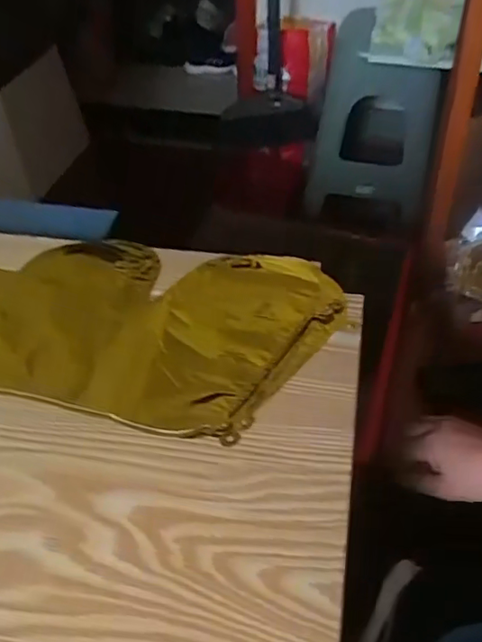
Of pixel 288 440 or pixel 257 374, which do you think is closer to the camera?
pixel 288 440

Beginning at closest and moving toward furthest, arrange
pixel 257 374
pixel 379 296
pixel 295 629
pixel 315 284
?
pixel 295 629, pixel 257 374, pixel 315 284, pixel 379 296

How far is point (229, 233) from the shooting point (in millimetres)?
1643

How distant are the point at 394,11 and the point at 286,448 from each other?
1897 millimetres

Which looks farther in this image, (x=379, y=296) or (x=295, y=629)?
(x=379, y=296)

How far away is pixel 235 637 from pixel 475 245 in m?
0.859

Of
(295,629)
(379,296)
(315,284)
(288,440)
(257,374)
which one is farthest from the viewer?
(379,296)

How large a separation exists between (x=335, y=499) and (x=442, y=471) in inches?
8.18

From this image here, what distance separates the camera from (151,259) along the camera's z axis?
1.931 feet

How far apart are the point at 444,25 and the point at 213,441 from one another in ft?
6.015

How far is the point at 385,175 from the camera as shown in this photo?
2.192 metres

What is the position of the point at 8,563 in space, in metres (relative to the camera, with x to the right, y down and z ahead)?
(-0.150, 0.157, 0.358)

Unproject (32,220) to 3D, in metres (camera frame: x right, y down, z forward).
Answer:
(-0.233, -0.108, 0.673)

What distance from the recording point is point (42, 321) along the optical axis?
51.4 cm

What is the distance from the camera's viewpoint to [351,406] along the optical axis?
448mm

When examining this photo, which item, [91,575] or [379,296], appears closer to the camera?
[91,575]

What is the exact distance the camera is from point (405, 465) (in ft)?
1.870

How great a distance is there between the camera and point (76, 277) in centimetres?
55.4

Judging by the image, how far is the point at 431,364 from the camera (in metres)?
1.076

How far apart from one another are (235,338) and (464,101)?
0.824m

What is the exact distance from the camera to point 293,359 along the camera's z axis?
48.3 cm

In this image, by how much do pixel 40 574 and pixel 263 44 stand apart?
217.2 cm

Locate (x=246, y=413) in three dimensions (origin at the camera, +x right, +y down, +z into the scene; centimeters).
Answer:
(0.4, 7.4, 44.4)
